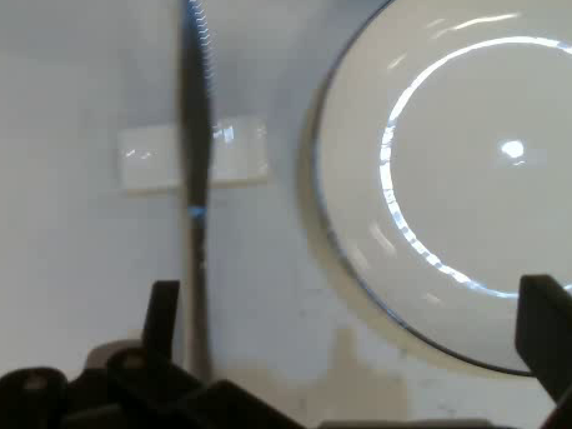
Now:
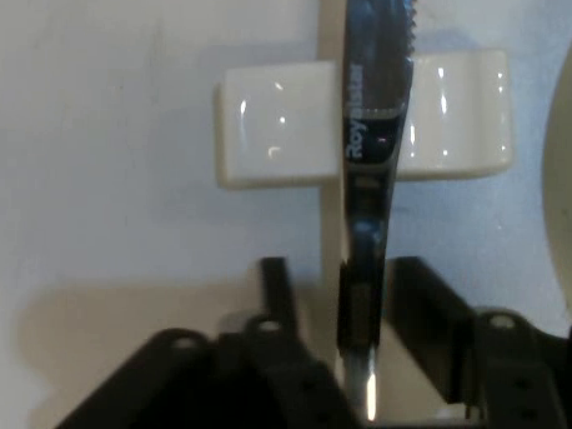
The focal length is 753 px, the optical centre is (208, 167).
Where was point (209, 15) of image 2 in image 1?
[113, 99]
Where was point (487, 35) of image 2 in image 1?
[262, 106]
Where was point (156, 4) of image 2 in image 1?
[84, 93]
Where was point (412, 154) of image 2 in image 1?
[219, 172]
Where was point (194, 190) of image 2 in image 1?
[106, 197]
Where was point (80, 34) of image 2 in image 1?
[41, 111]
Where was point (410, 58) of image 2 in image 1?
[212, 121]
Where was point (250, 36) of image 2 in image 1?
[136, 110]
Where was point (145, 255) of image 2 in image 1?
[80, 235]
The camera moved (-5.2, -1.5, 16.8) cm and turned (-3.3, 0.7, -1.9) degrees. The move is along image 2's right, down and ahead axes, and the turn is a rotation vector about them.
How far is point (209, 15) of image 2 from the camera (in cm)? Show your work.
In image 1: (113, 99)
Lens distortion: small
Corrected for the turn = (113, 99) rotated by (3.3, -0.7, 1.9) degrees = (106, 52)
Disparity in x = 106 − 209 = -103 px
Pixels from centre = 106 − 208 = -102 px
Depth = (focal length × move right − pixels from centre × move ahead) / disparity = (753 × (-5.2) − (-102) × 16.8) / (-103) = (-3915.6 − (-1713.6)) / (-103) = -2202 / (-103) = 21.4 cm
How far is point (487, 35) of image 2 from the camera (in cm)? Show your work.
In image 1: (262, 106)
Lens distortion: small
Corrected for the turn = (262, 106) rotated by (3.3, -0.7, 1.9) degrees = (256, 64)
Disparity in x = 256 − 487 = -231 px
Pixels from centre = 256 − 208 = 48 px
Depth = (focal length × move right − pixels from centre × move ahead) / disparity = (753 × (-5.2) − 48 × 16.8) / (-231) = (-3915.6 − 806.4) / (-231) = -4722 / (-231) = 20.4 cm
